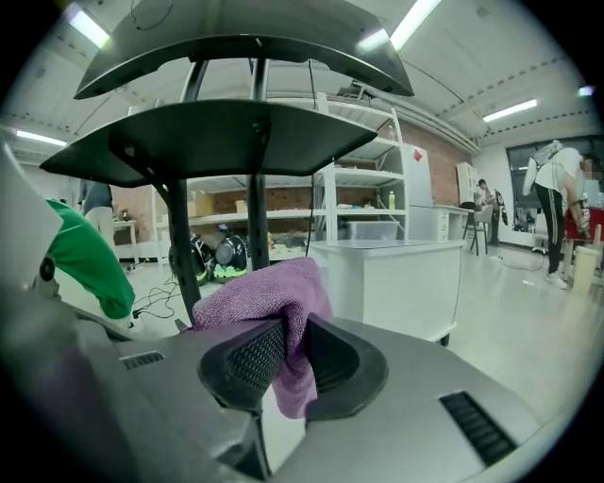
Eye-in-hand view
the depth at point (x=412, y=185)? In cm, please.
Estimated at 144.5 cm.
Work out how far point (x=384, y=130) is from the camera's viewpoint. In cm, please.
161.8 cm from the camera.
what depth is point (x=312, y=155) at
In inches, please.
That's 9.1 in.
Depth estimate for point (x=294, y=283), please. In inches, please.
Roughly 4.1 in.
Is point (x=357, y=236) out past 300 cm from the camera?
no
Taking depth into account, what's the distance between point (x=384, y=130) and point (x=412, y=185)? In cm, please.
Best guess: 98.0 cm.
